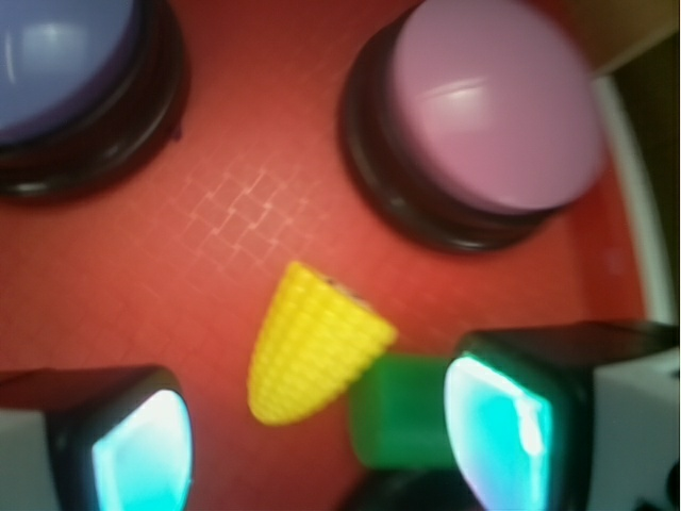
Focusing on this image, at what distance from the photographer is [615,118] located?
15.1 cm

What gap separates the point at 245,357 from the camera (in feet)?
0.369

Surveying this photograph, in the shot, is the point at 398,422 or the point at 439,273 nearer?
the point at 398,422

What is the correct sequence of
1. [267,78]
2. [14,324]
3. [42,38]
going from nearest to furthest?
[42,38] → [14,324] → [267,78]

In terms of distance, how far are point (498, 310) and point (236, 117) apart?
119mm

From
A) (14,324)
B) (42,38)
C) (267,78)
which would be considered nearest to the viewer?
(42,38)

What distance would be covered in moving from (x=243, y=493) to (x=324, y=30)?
0.167 meters

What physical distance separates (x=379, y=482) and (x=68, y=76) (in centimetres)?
14.0

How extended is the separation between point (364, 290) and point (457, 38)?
0.084m

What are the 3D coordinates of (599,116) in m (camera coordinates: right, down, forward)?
(0.092, -0.048, 0.109)

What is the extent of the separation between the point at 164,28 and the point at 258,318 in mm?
95

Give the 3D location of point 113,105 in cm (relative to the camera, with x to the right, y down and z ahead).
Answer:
(-5.8, -4.3, 9.3)

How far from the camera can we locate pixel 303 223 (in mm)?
123

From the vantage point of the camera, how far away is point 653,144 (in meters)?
0.149

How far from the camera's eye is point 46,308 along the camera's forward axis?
0.338 ft

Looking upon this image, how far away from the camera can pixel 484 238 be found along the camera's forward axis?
0.118 m

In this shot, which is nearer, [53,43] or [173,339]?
[53,43]

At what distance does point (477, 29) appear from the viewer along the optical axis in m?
0.102

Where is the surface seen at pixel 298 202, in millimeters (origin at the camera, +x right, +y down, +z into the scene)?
(-9, -20, 123)

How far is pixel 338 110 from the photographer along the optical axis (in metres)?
0.130

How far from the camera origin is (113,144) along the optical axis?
102 millimetres

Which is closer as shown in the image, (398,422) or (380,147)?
(398,422)

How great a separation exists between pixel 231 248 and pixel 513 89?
101 millimetres
